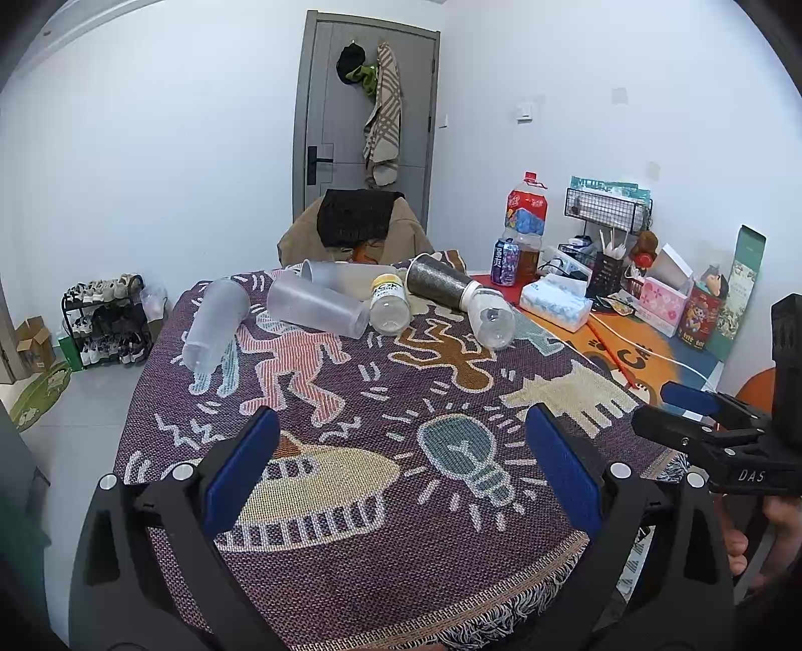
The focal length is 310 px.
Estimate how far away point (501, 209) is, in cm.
138.4
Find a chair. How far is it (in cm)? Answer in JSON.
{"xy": [303, 238], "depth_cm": 113.3}
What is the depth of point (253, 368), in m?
0.386
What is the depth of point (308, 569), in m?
0.171
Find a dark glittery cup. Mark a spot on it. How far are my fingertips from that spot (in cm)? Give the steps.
Where the fingertips would meet: pixel (400, 401), depth ≈ 13.1 cm
Dark glittery cup: pixel (439, 283), depth ≈ 58.0 cm
Forward = object depth - fingertip depth = 58.0 - 13.1 = 44.9 cm
Right of the fingertips ≈ 7.3 cm
Down from the fingertips ≈ -10.6 cm
Total distance = sqrt(forward^2 + right^2 + down^2) = sqrt(44.9^2 + 7.3^2 + (-10.6)^2) = 46.7 cm
